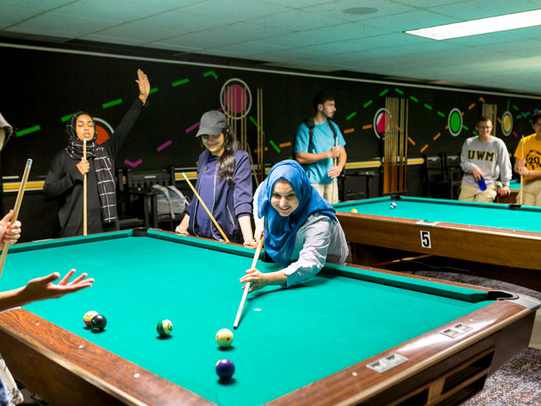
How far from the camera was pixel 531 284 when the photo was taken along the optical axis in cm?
317

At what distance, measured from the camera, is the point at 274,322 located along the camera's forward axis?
1.61 meters

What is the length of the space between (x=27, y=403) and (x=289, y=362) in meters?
1.48

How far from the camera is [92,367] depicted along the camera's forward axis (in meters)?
1.23

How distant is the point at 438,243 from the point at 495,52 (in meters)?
3.28

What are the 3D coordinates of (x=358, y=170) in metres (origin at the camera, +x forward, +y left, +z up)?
(8.43, -1.44, 0.52)

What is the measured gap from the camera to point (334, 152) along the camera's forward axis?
5269 millimetres

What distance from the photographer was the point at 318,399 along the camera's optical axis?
104 cm

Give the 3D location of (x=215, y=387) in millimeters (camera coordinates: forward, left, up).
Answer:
(1173, 124, -413)

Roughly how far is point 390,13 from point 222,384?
10.9 feet

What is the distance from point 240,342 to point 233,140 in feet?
6.72

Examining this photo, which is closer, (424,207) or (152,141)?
(424,207)

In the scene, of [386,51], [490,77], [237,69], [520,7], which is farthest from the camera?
[490,77]

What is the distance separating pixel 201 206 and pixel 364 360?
2.21m

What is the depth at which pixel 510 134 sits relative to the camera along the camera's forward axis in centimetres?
1145

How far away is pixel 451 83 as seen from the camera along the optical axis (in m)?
9.33

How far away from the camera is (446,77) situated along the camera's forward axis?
807 centimetres

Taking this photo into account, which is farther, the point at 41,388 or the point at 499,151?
the point at 499,151

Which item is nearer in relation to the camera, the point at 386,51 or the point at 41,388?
the point at 41,388

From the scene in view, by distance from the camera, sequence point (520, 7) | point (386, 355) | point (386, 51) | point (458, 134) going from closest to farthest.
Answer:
point (386, 355), point (520, 7), point (386, 51), point (458, 134)

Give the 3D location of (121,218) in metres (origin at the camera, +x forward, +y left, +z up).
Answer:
(5.08, 1.44, -0.15)

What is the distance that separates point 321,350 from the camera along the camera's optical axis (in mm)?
1375

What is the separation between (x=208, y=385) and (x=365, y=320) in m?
0.60
